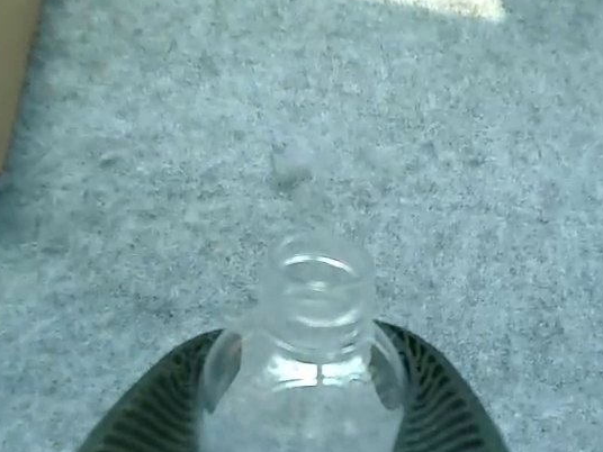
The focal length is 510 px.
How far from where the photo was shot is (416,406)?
0.313 feet

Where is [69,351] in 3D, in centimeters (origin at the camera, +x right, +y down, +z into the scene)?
(-7.3, 3.9, 16.3)

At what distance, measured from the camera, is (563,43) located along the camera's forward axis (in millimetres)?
246

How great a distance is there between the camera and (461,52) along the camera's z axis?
0.753 feet

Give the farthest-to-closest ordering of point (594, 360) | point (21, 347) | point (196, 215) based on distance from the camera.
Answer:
point (594, 360)
point (196, 215)
point (21, 347)

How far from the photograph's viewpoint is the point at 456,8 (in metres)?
0.236

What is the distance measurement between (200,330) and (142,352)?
20 millimetres

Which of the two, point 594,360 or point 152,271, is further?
point 594,360

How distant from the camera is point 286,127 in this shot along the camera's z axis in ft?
0.655

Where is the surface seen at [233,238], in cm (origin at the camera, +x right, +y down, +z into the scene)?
(-2.4, 0.5, 18.3)

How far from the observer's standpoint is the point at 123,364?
0.165 metres

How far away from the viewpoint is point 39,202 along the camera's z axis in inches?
6.79

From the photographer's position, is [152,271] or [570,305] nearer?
[152,271]

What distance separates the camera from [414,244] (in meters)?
0.199

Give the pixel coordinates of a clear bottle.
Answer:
[313,296]

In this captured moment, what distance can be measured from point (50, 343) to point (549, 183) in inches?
8.08

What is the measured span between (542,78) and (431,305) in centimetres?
12.6

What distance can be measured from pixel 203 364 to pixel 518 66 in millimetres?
204
